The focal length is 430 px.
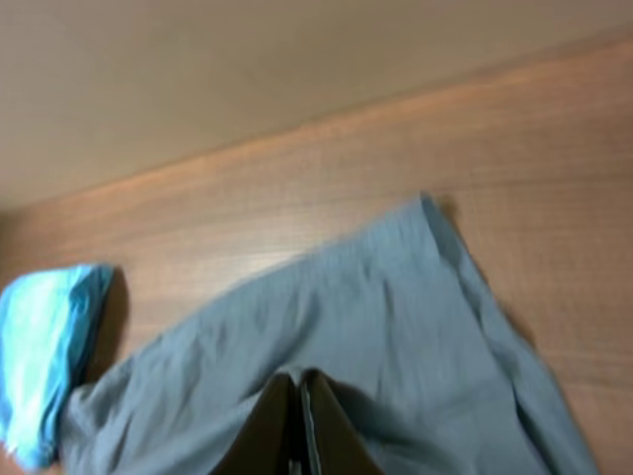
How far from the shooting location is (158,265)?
51.3 cm

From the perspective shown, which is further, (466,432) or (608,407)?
(466,432)

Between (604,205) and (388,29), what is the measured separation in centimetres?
18.3

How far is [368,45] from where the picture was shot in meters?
0.32

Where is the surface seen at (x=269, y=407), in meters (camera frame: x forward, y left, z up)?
(0.074, 0.008, -0.029)

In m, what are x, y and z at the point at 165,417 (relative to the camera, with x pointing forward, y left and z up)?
(0.436, 0.157, -0.187)

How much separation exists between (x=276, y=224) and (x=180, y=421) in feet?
0.72

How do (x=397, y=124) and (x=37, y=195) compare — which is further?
(x=37, y=195)

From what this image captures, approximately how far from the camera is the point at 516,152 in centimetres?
31.4

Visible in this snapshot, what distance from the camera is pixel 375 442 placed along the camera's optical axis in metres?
0.31

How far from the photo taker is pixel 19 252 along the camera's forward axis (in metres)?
0.76

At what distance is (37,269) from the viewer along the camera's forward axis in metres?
0.70

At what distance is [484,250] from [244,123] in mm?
270

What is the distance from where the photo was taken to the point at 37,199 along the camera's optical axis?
2.499 ft

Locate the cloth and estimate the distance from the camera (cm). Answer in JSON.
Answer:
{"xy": [408, 329], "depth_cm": 32.3}

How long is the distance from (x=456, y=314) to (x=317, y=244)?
138 millimetres

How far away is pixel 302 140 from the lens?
1.432ft

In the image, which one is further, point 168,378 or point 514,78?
point 168,378
